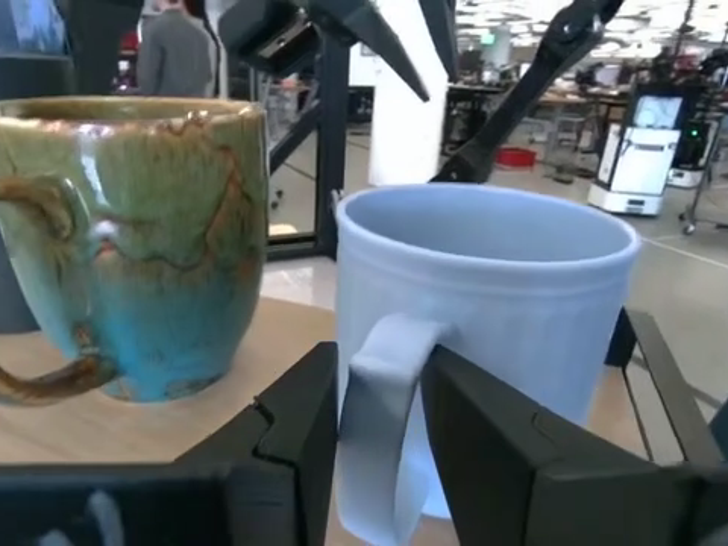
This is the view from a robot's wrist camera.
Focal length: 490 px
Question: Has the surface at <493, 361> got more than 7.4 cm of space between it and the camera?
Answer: yes

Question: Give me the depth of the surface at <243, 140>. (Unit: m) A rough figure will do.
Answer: 0.16 m

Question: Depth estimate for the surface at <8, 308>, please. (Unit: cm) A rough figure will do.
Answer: 23 cm

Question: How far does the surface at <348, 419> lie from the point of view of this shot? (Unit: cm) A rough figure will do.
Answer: 10 cm

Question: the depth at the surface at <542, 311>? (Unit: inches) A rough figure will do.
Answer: 4 in

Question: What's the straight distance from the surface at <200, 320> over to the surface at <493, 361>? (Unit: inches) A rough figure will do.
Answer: 4 in

